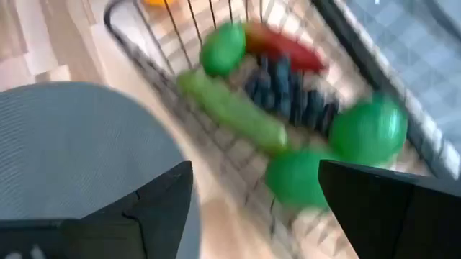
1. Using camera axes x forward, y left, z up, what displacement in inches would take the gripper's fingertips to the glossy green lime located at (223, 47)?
(6.5, 1.0, 4.5)
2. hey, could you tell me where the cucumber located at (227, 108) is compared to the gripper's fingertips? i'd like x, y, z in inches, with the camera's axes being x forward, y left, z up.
(6.2, 0.7, 1.7)
